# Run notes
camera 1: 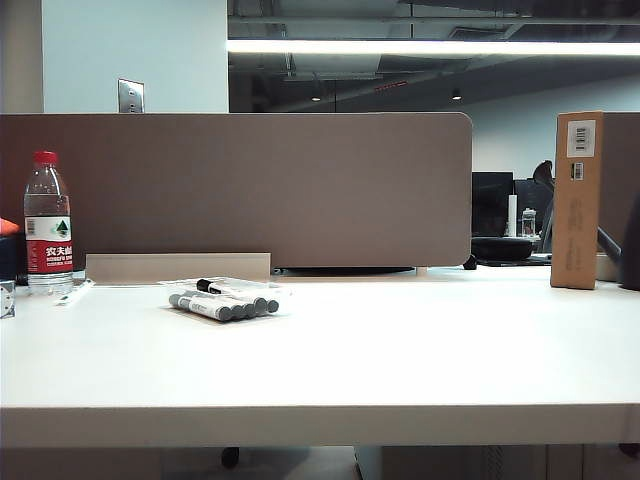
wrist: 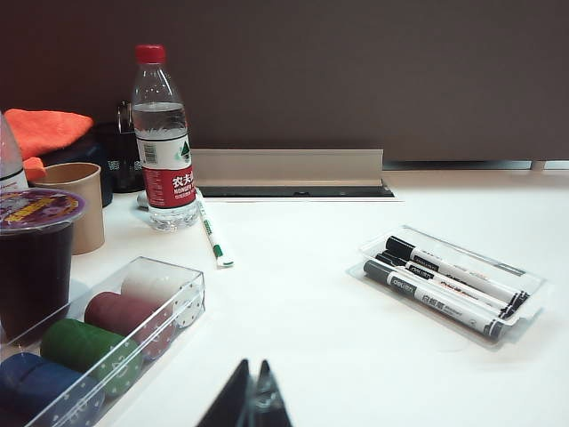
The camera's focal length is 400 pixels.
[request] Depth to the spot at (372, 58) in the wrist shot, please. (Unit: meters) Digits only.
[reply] 0.667
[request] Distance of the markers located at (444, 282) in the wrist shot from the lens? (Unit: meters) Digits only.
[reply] 0.398
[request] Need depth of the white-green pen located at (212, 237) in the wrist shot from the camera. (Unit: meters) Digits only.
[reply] 0.512
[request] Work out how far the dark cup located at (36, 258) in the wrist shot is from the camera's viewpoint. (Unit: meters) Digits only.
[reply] 0.314
